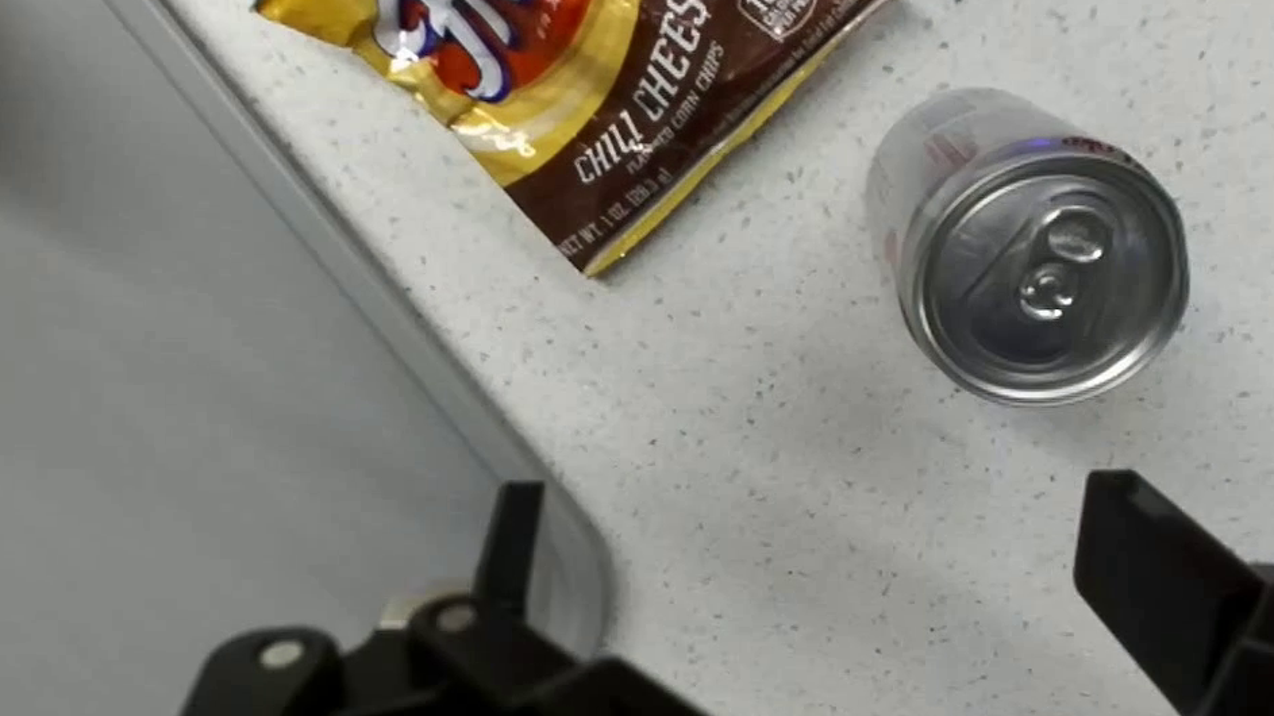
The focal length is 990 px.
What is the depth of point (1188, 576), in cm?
13.0
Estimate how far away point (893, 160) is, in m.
0.25
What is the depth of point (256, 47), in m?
0.29
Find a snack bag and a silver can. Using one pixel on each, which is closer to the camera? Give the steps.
Snack bag: at (604, 47), depth ≈ 26.5 cm
Silver can: at (1026, 220), depth ≈ 19.1 cm
Compare the depths: 19.1 < 26.5
Answer: silver can
